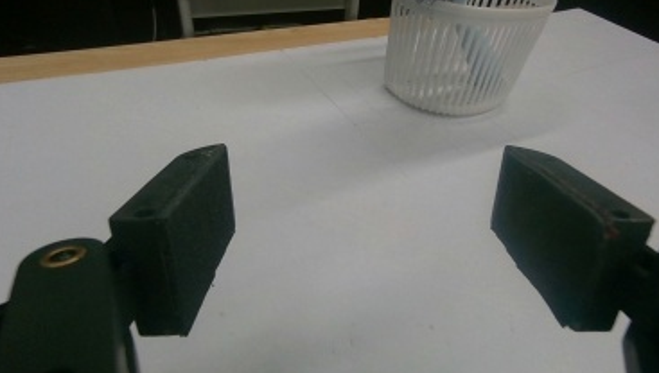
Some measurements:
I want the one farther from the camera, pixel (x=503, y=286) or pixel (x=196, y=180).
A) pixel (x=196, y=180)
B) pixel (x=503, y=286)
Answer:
B
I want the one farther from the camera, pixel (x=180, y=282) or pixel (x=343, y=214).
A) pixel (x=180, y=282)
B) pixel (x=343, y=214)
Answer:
B
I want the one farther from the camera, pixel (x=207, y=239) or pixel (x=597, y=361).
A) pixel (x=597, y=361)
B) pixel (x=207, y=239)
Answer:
A
